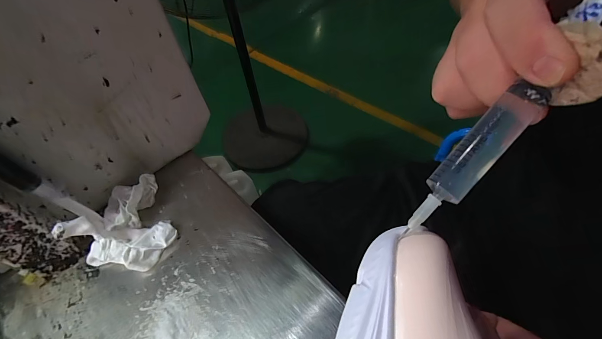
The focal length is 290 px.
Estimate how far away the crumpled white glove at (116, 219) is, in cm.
28.6
